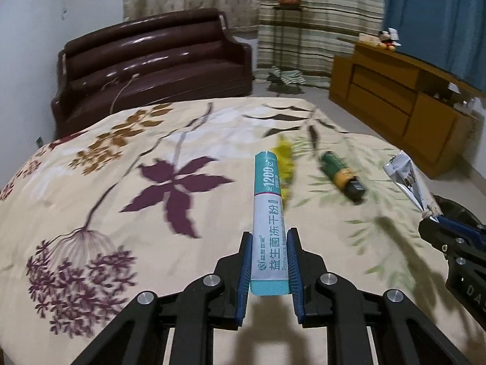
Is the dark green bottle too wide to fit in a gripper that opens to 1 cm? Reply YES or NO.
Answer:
YES.
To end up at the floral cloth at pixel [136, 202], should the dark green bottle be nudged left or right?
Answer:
left
